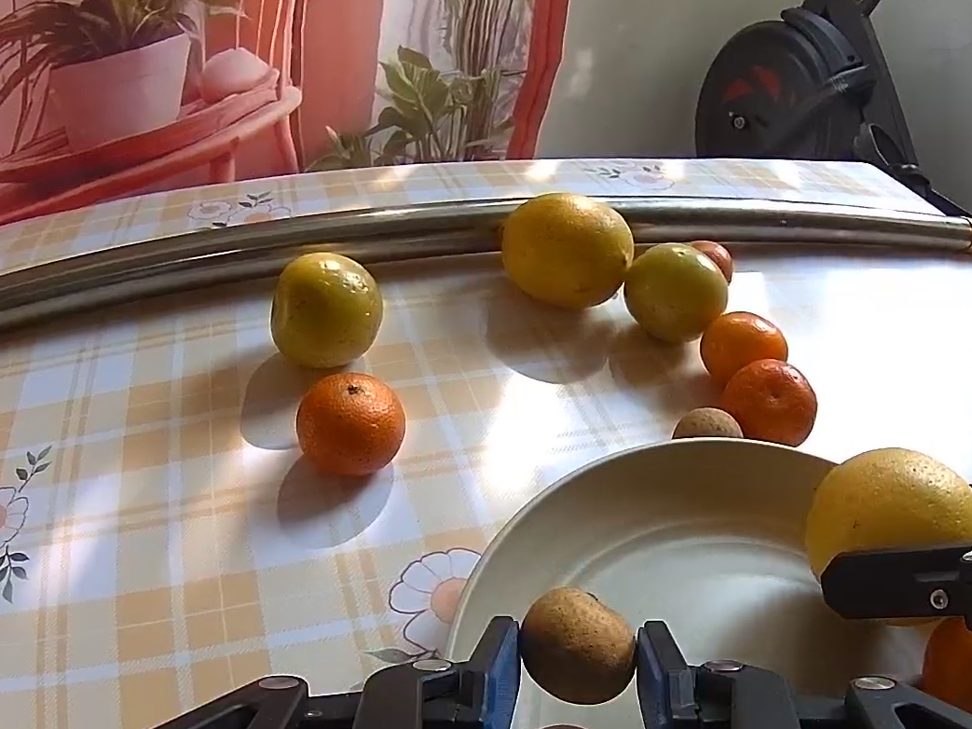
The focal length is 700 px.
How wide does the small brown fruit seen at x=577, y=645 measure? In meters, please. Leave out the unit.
0.03
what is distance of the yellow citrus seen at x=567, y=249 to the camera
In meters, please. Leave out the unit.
0.30
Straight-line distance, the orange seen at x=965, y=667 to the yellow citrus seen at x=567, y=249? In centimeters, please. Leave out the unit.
23
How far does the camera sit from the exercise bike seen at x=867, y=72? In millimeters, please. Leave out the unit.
992
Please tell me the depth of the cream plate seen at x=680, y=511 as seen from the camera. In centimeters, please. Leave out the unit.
24
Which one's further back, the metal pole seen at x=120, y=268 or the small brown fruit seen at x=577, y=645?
metal pole
